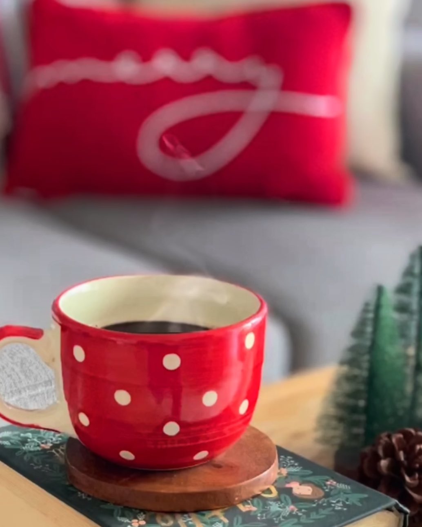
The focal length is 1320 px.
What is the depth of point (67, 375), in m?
0.669
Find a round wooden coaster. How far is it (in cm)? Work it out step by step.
Pixel: (179, 485)
Opposite edges: (73, 483), (276, 474)
Size in pixels = √((276 - 73)² + (483 - 474)²) = 203 px
Actual size ≈ 10.3 cm
Distance = focal length · actual size / size in pixels = 1320 · 10.3 / 203 = 67.0 cm
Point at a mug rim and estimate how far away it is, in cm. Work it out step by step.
Pixel: (153, 336)
Opposite edges: (53, 314), (267, 312)
Size in pixels = √((267 - 53)² + (314 - 312)²) = 214 px
Actual size ≈ 10.5 cm
Distance = focal length · actual size / size in pixels = 1320 · 10.5 / 214 = 64.8 cm
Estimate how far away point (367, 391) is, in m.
0.816
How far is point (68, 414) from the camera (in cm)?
68.1
